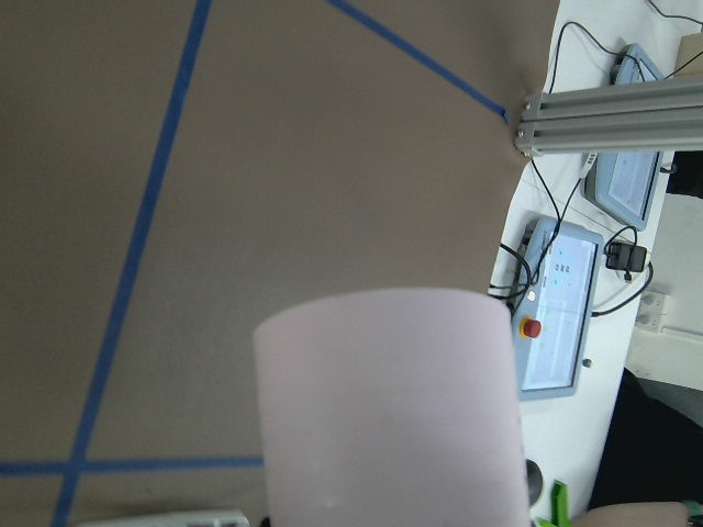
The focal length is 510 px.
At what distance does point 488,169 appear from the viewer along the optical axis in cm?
56.9

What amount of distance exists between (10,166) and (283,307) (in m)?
0.22

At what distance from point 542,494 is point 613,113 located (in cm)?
76.4

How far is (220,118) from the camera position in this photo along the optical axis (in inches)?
14.65

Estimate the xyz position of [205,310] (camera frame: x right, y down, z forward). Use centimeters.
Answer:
(-11.1, 3.7, 38.6)

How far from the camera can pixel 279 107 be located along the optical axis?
40.0cm

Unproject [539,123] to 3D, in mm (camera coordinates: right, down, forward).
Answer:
(207, -153, 561)

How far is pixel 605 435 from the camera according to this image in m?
1.11

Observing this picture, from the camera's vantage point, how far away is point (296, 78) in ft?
1.33

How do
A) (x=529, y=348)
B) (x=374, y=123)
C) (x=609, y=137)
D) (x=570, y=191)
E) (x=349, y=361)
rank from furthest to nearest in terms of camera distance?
1. (x=570, y=191)
2. (x=529, y=348)
3. (x=609, y=137)
4. (x=374, y=123)
5. (x=349, y=361)

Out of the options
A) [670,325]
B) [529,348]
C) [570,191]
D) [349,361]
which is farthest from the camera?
[670,325]

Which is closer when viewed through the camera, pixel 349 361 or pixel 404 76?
pixel 349 361

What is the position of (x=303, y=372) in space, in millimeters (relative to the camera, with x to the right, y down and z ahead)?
(-10, 23, 106)

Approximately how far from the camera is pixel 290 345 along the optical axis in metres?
0.11

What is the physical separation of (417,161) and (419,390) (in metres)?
0.42

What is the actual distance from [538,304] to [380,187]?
45.2 centimetres

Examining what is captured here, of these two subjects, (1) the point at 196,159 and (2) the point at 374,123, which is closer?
(1) the point at 196,159

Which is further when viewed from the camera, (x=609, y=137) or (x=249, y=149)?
(x=609, y=137)

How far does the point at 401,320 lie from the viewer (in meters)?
0.10

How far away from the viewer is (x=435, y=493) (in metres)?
0.10

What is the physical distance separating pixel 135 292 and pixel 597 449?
1.08m

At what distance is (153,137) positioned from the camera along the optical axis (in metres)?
0.34

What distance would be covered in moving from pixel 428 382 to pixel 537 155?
1.772ft
